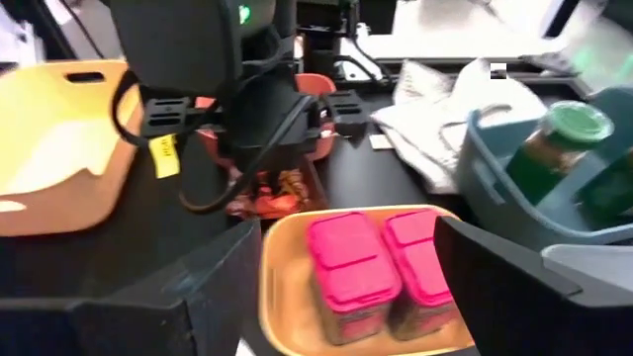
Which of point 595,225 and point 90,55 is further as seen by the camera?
point 90,55

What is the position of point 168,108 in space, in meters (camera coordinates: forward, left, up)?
(0.244, 0.113, 0.053)

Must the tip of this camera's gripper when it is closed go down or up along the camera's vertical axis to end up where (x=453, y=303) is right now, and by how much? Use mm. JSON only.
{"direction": "down", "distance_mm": 59}

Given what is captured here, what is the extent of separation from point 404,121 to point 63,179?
365mm

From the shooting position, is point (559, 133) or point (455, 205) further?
point (455, 205)

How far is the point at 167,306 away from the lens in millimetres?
53

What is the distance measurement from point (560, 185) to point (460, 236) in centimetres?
34.4

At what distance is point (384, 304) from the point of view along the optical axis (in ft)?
0.653

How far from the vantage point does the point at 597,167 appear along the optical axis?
1.191 feet

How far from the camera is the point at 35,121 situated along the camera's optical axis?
381 mm

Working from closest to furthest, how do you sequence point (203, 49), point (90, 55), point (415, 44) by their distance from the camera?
point (203, 49)
point (90, 55)
point (415, 44)

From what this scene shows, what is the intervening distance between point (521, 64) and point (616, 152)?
0.676ft

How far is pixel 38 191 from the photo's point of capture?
258 mm

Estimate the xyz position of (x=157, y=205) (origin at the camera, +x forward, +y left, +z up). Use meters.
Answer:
(0.340, 0.169, -0.028)

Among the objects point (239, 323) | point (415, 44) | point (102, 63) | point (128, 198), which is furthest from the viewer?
point (415, 44)

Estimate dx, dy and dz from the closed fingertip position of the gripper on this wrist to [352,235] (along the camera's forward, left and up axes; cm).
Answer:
(10.8, -1.3, -2.0)

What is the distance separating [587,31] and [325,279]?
340.0 centimetres

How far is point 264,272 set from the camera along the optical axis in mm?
220

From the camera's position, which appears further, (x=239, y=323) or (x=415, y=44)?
(x=415, y=44)

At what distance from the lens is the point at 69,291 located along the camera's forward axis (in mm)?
278

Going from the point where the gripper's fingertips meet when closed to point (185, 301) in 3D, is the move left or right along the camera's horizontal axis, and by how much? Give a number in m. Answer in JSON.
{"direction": "left", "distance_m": 0.034}

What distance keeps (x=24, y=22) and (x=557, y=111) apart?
1.924 ft

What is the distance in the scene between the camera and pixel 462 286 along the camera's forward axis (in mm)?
90

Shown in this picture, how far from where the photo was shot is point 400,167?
1.233 ft

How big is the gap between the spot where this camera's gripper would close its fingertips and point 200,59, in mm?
102

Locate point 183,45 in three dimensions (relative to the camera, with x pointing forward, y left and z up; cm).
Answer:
(14.1, 5.9, 5.8)

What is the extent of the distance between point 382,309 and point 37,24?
514mm
